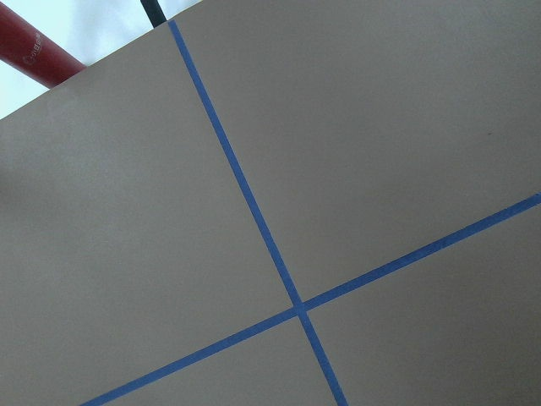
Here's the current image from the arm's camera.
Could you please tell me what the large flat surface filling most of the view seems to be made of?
Possibly cardboard or smooth board

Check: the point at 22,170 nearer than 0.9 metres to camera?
Yes

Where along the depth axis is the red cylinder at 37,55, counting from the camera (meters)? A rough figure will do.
Somewhere near 0.54 metres.

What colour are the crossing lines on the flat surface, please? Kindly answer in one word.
Blue

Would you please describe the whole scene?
A plain, flat grey-brown surface fills most of the view, with two straight blue lines crossing on it in the lower part of the picture. At the upper left, beyond the surface's edge, there is a bright pale area with part of a red, rounded object bearing faint lettering. A short dark strip also shows at the top, next to the end of one of the lines.

